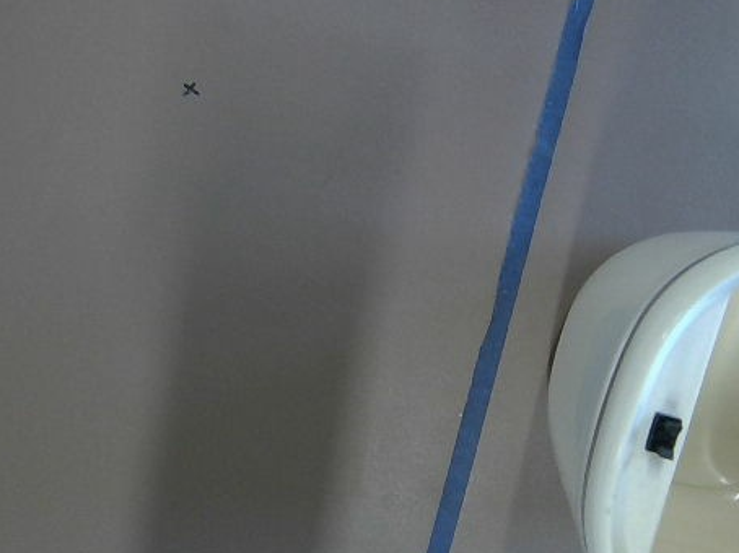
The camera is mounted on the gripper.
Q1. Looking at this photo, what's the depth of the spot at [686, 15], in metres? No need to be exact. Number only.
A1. 0.33

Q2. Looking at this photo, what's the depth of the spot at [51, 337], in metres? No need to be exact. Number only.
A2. 0.37

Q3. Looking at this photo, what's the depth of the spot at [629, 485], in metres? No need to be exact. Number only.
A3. 0.22

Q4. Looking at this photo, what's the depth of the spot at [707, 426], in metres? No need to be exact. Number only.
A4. 0.34

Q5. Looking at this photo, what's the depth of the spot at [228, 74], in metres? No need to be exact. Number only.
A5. 0.35

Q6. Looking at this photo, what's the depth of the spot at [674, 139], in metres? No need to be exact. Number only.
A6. 0.33

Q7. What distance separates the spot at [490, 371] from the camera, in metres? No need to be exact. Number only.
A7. 0.35

